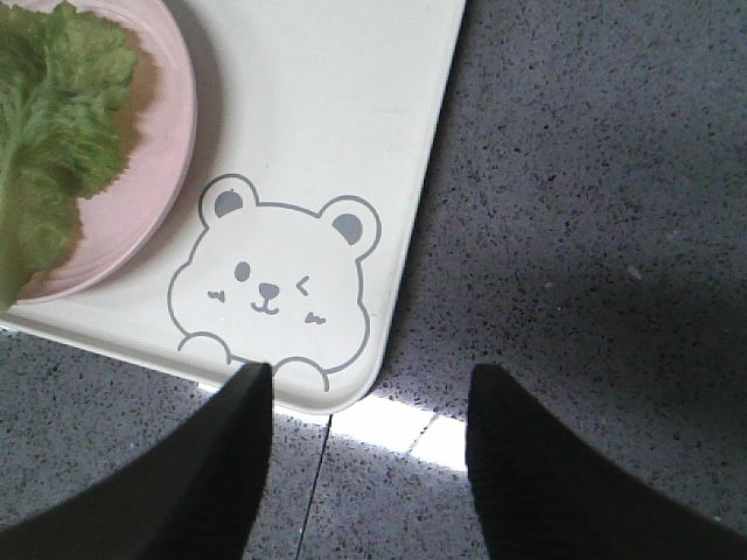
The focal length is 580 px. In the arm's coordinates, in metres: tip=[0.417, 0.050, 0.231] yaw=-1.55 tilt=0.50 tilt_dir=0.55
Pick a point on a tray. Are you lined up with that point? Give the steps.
Tray: pixel (273, 263)
Where the gripper would land: (459, 345)
Error right in the image ~ -0.098 m
Error up in the image ~ 0.040 m
Image right, in the arm's axes = (cos(yaw), sin(yaw)) = (cos(-1.55), sin(-1.55)) = (0.021, -1.000)
Image up, in the arm's axes = (-sin(yaw), cos(yaw)) = (1.000, 0.021)
Move = error right * image right + error up * image up = -0.098 * (0.021, -1.000) + 0.040 * (1.000, 0.021) = (0.038, 0.099) m
New position = tip + move = (0.417, 0.050) + (0.038, 0.099) = (0.455, 0.149) m
Distance to move = sqrt(0.038**2 + 0.099**2) = 0.106 m
Lined up (within 0.02 m)? 0.106 >= 0.02, so no
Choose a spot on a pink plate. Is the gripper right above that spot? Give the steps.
Pink plate: pixel (123, 215)
Where the gripper would land: (459, 345)
Error right in the image ~ -0.191 m
Error up in the image ~ 0.067 m
Image right, in the arm's axes = (cos(yaw), sin(yaw)) = (cos(-1.55), sin(-1.55)) = (0.021, -1.000)
Image up, in the arm's axes = (-sin(yaw), cos(yaw)) = (1.000, 0.021)
Move = error right * image right + error up * image up = -0.191 * (0.021, -1.000) + 0.067 * (1.000, 0.021) = (0.063, 0.192) m
New position = tip + move = (0.417, 0.050) + (0.063, 0.192) = (0.480, 0.242) m
Distance to move = sqrt(0.063**2 + 0.192**2) = 0.202 m
Lined up (within 0.02 m)? 0.202 >= 0.02, so no
